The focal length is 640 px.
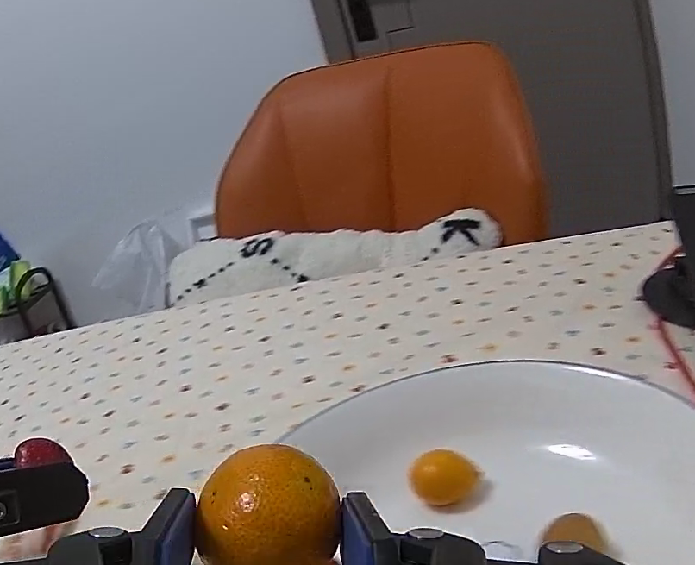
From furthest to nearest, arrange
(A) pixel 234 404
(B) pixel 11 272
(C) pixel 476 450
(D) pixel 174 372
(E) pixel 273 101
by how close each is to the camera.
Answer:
(B) pixel 11 272 > (E) pixel 273 101 > (D) pixel 174 372 > (A) pixel 234 404 > (C) pixel 476 450

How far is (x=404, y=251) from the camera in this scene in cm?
74.5

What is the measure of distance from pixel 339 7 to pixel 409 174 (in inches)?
36.86

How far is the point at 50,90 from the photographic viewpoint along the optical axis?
1.694m

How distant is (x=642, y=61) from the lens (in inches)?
61.19

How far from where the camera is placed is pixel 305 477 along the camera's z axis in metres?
0.133

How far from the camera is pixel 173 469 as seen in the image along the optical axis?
33.5 cm

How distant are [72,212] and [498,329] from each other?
1.731 metres

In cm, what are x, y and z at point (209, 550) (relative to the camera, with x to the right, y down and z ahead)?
(-2.8, 5.6, 12.5)

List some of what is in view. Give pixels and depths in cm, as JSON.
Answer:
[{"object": "small orange citrus", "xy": [443, 478], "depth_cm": 25.2}]

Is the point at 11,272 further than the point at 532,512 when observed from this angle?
Yes

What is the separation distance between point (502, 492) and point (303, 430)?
0.091m

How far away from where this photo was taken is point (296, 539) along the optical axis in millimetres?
124

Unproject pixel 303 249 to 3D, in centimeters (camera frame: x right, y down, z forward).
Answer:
(-5.4, -4.1, 80.5)

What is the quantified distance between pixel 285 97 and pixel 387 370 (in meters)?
0.624

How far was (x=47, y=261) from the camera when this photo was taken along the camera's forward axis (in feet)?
6.249

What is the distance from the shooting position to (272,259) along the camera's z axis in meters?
0.811

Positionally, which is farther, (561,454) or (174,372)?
(174,372)
